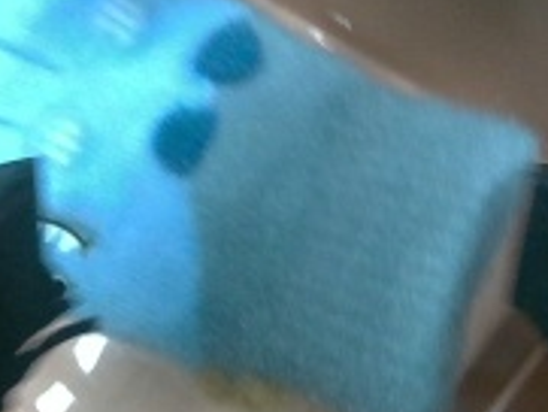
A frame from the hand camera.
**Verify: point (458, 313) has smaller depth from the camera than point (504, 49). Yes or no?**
Yes

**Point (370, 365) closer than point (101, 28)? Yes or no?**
Yes

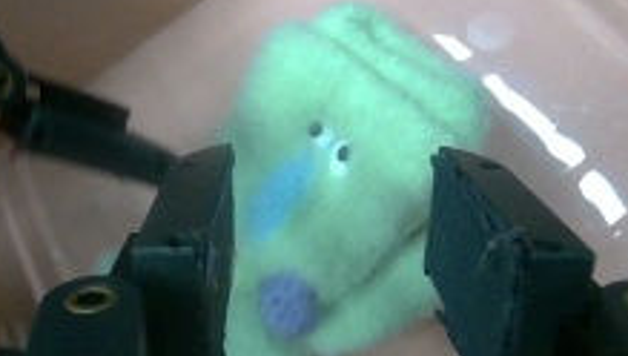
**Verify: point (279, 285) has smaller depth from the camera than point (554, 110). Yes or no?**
Yes

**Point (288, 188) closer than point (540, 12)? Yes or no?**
Yes

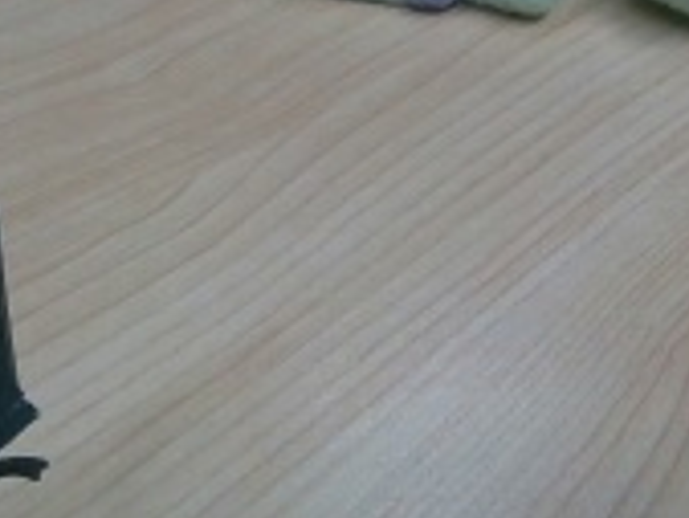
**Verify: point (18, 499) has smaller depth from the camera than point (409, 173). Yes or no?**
Yes

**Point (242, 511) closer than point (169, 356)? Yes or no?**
Yes

